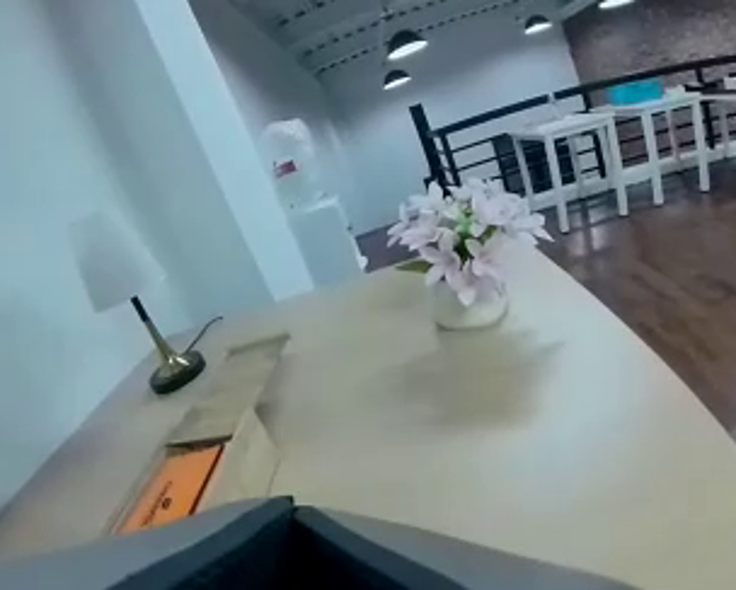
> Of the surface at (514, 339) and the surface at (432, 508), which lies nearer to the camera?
The surface at (432, 508).
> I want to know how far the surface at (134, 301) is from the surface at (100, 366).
About 28.3 cm.
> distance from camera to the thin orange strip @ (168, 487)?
About 27.8 cm.
